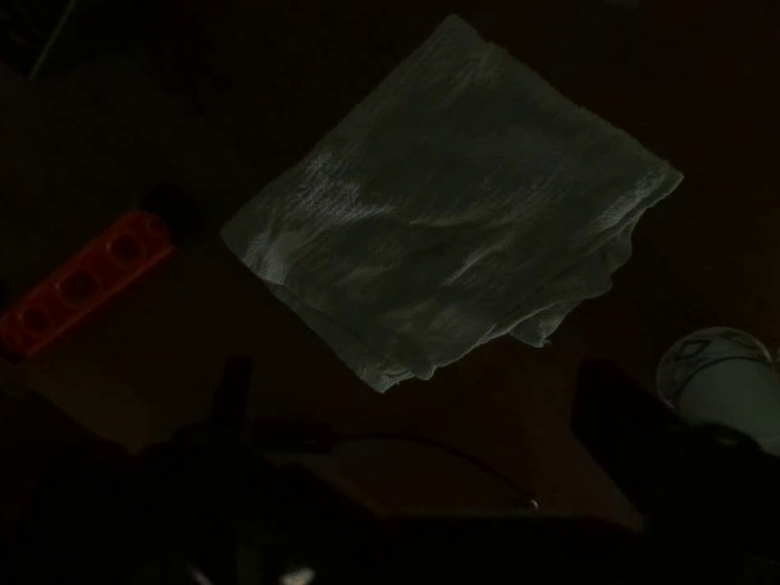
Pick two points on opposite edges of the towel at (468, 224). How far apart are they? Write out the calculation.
True size: about 19.6 cm
Edges: (354, 108), (561, 320)
Apparent size = sqrt((561 - 354)^2 + (320 - 108)^2) = 296 px
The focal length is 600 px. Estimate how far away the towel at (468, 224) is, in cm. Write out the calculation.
Depth = focal length * true size / apparent size = 600 * 19.6 / 296 = 39.7 cm
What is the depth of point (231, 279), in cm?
46.1
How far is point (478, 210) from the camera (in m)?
0.384
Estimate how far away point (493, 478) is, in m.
0.518
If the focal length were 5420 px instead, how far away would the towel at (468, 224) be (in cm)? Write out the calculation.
Depth = focal length * true size / apparent size = 5420 * 19.6 / 296 = 358.9 cm
